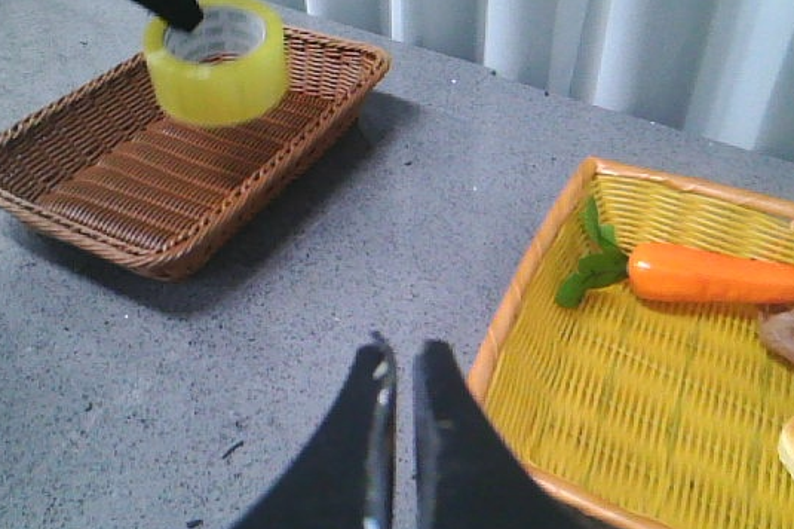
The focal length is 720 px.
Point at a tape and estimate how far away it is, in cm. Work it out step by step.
Pixel: (218, 75)
Opposite edges: (150, 74), (284, 47)
Apparent size = sqrt((284 - 150)^2 + (74 - 47)^2) = 137 px
True size: about 10.7 cm
Depth = focal length * true size / apparent size = 720 * 10.7 / 137 = 56.2 cm
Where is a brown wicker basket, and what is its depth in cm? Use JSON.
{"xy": [140, 189], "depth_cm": 64.7}
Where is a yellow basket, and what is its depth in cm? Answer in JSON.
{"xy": [644, 412], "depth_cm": 45.7}
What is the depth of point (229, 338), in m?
0.528
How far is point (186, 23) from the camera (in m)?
0.576
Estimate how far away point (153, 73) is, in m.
0.577
